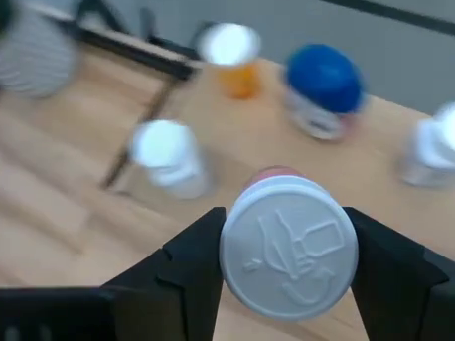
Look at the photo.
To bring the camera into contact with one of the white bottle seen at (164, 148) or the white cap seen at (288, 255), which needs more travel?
the white bottle
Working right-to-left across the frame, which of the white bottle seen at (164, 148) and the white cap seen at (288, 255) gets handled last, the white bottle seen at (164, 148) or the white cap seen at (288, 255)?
the white bottle
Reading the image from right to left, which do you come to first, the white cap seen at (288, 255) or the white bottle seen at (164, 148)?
the white cap
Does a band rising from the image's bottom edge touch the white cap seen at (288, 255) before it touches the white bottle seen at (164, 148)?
yes
